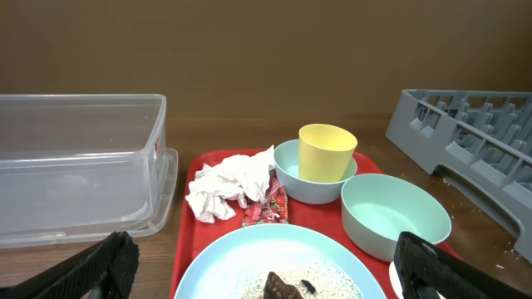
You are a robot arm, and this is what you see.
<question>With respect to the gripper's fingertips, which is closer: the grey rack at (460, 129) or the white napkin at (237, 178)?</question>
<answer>white napkin</answer>
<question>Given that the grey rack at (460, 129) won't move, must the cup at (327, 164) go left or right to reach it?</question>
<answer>right</answer>
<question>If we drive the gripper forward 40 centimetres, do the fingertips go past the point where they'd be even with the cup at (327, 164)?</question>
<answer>yes</answer>
